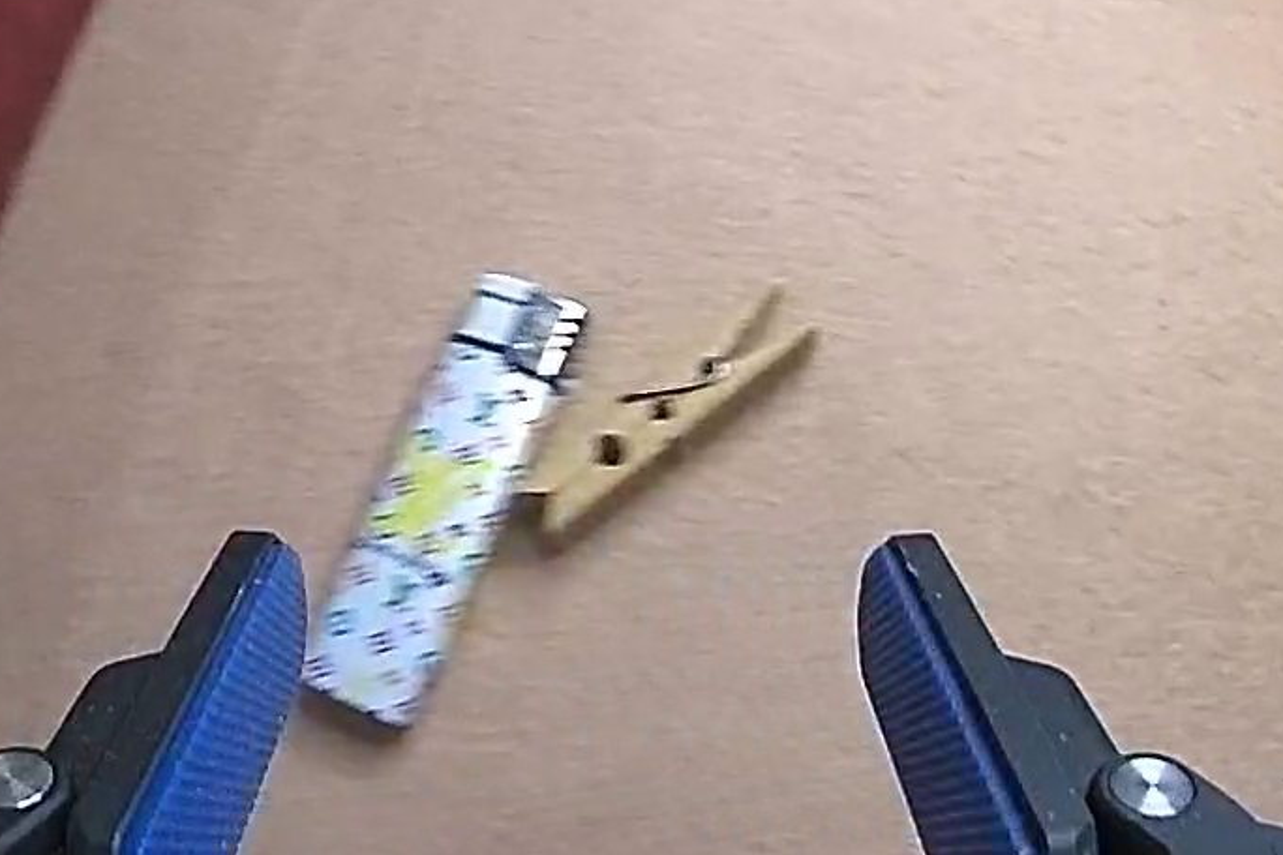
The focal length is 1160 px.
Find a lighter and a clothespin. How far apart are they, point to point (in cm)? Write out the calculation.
Lighter: at (447, 490), depth: about 19.5 cm
Clothespin: at (663, 407), depth: about 19.6 cm
Offset in the image plane: about 3.9 cm
Depth offset = 19.6 - 19.5 = 0.1 cm
Total distance = sqrt(offset in the image plane^2 + depth offset^2) = sqrt(3.9^2 + 0.1^2) = 3.9 cm
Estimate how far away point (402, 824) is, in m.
0.179
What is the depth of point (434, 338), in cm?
21.9
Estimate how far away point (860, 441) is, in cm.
19.8
